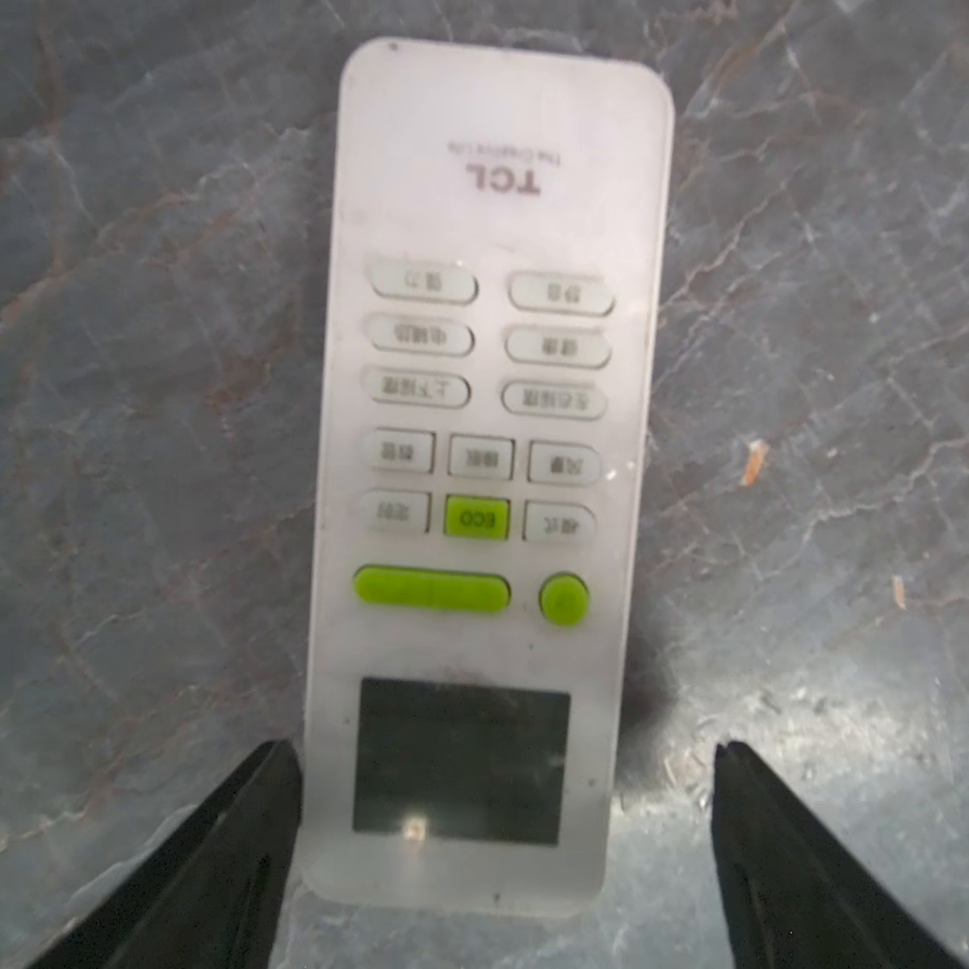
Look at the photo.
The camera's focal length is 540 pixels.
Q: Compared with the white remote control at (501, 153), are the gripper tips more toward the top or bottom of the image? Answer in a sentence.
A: The gripper tips are nearer the bottom of the image than the white remote control at (501, 153).
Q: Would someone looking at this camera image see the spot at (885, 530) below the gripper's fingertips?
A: No.
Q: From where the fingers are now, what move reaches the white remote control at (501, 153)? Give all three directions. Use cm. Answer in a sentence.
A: In the tool frame, the white remote control is offset from the fingertips by 0.2 centimeters right, 9.1 centimeters up and 4.4 centimeters forward.
